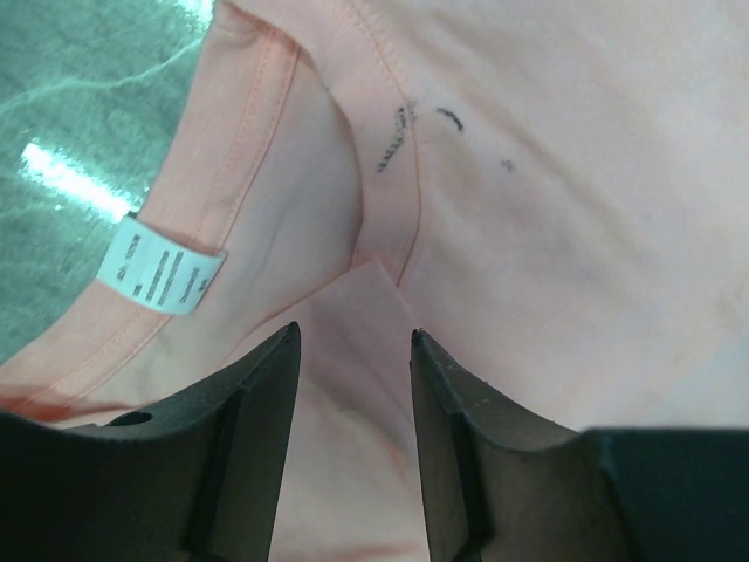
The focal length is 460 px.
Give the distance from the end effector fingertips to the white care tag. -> 6.8 cm
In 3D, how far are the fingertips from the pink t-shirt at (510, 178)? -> 8.5 cm
